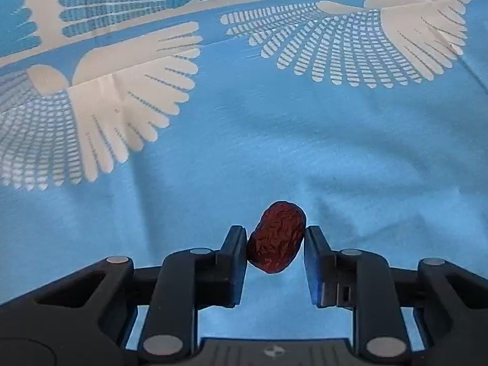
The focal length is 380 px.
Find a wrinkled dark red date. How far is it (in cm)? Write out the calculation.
Location: (272, 245)
Endpoints: (257, 225), (299, 249)
Span in the image = √((299 - 257)² + (249 - 225)²) = 48 px
Physical span ≈ 1.8 cm
Depth = focal length × physical span / span in the image = 380 × 1.8 / 48 = 14.2 cm
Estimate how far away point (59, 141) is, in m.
0.28
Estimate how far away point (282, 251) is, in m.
0.14
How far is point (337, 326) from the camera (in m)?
0.21
